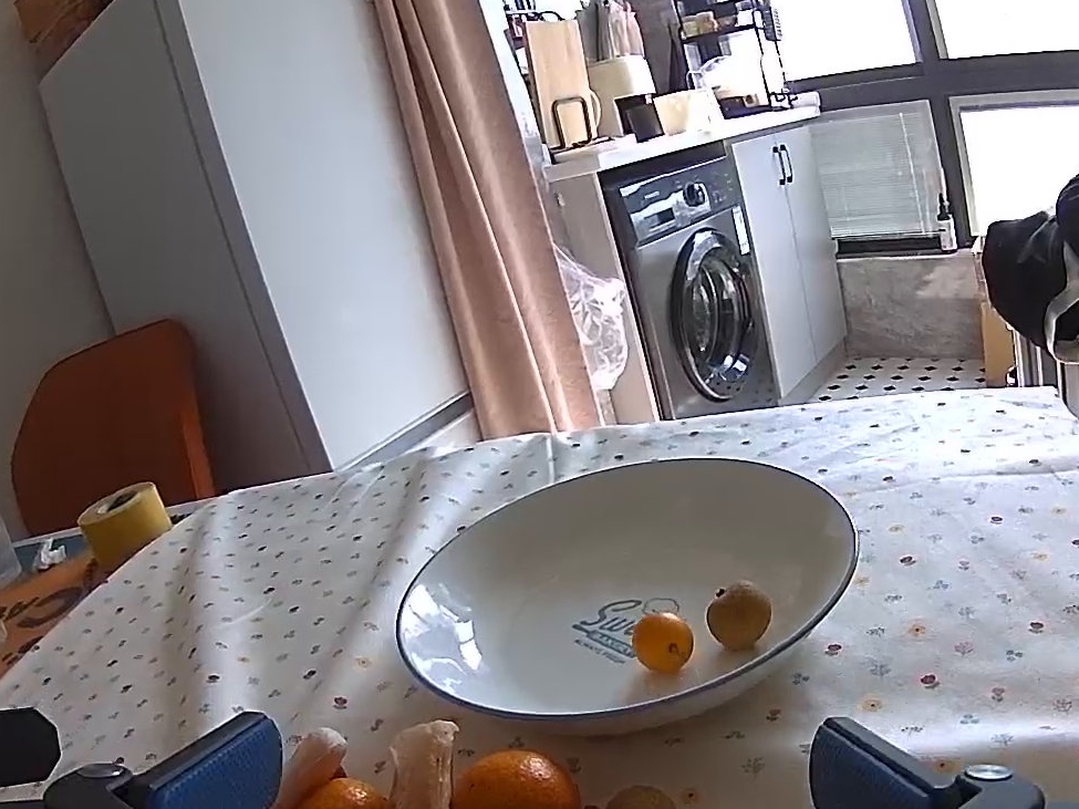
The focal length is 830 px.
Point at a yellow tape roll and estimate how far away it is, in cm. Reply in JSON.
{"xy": [126, 524], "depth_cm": 64.3}
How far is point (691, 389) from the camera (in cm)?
193.6
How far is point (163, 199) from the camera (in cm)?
111.1
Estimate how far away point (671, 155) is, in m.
1.833
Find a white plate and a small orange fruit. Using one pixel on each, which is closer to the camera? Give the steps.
White plate: pixel (519, 568), depth ~ 42.4 cm
Small orange fruit: pixel (663, 642), depth ~ 32.9 cm
Depths: 32.9 < 42.4
Answer: small orange fruit
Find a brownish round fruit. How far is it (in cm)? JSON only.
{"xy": [737, 614], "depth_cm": 32.9}
